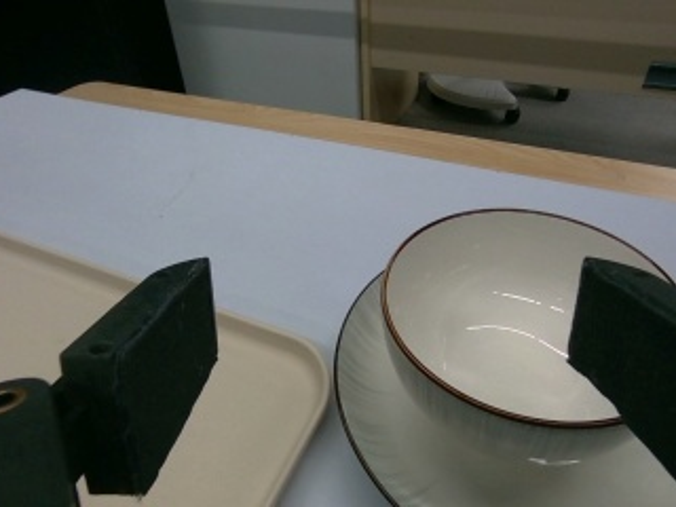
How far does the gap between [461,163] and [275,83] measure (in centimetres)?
126.7

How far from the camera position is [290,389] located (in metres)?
0.227

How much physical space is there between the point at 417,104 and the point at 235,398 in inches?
72.85

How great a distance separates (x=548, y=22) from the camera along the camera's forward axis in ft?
3.754

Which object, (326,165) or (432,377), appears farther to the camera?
(326,165)

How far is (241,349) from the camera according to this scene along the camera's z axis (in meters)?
0.248

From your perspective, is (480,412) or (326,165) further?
(326,165)

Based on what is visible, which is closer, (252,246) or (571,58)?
(252,246)

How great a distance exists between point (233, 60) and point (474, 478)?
1.613m

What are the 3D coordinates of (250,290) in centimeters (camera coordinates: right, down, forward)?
(-5.4, 2.3, 28.6)

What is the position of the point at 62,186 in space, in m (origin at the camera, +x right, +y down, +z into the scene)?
(-0.237, -0.057, 0.401)

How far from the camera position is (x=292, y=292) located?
0.927 ft

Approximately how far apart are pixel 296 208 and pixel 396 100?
4.875ft

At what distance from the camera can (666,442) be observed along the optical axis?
7.2 cm

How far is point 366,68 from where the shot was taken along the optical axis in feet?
4.672

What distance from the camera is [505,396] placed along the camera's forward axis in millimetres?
206

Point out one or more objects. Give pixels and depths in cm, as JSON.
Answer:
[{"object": "bowl", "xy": [497, 317], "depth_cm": 22.3}, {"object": "plate", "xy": [434, 444], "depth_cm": 19.6}]

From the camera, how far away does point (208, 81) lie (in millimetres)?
1645
